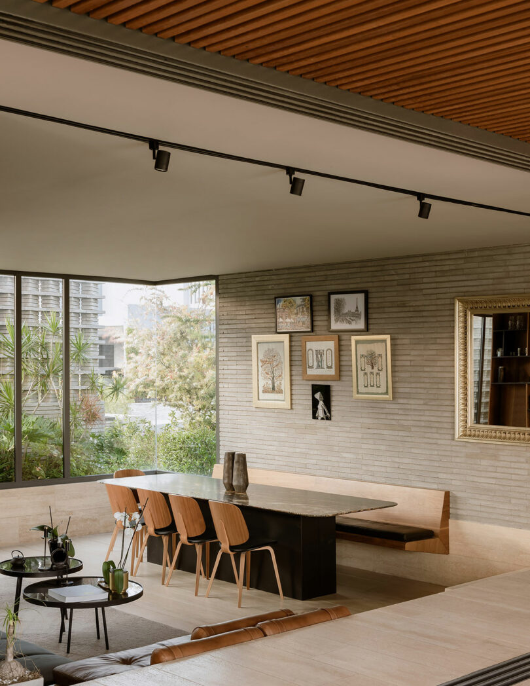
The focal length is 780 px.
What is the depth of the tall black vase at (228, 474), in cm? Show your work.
Opposite edges: (229, 451), (228, 493)
Physical span ~ 39.4 cm
Span in the image = sqrt((229 - 228)**2 + (493 - 451)**2) = 42 px
Depth = focal length * physical span / span in the image = 780 * 39.4 / 42 = 731.7 cm
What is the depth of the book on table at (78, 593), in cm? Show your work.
Opposite edges: (49, 596), (105, 591)
Physical span ~ 35.8 cm
Span in the image = sqrt((105 - 49)**2 + (596 - 591)**2) = 56 px
Depth = focal length * physical span / span in the image = 780 * 35.8 / 56 = 498.6 cm
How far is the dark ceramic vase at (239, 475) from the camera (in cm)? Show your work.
Opposite edges: (241, 452), (240, 493)
Physical span ~ 38.2 cm
Span in the image = sqrt((241 - 240)**2 + (493 - 452)**2) = 41 px
Depth = focal length * physical span / span in the image = 780 * 38.2 / 41 = 726.7 cm
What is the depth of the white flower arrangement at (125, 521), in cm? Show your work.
Opposite edges: (113, 516), (140, 517)
Physical span ~ 20.6 cm
Span in the image = sqrt((140 - 113)**2 + (517 - 516)**2) = 27 px
Depth = focal length * physical span / span in the image = 780 * 20.6 / 27 = 595.1 cm
